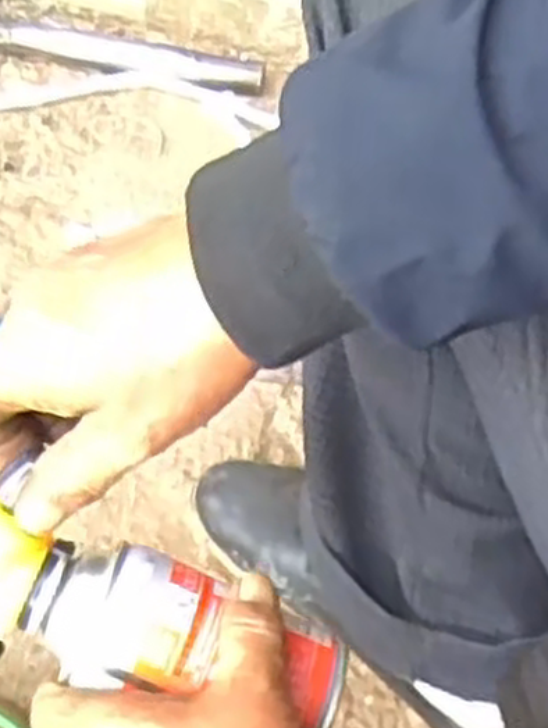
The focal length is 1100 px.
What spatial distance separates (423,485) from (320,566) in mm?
91

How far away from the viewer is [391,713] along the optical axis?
0.704m

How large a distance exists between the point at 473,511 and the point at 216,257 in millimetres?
244

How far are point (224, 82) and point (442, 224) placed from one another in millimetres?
616

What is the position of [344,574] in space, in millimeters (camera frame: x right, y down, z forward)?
(36, 112, 602)

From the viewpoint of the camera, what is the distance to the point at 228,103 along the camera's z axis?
901 mm

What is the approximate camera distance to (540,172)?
331mm

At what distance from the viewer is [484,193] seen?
32.7 cm

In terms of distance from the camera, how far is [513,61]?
0.322m

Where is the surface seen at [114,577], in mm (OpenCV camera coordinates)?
(-64, 85, 438)

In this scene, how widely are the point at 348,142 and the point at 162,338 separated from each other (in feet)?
0.300

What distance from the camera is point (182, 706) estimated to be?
0.385m

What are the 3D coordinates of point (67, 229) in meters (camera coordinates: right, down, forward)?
(-0.161, -0.105, 0.846)

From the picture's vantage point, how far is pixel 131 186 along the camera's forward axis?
0.873 metres

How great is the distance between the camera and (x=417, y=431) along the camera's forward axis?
533 mm

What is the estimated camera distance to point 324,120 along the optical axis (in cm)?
34.0
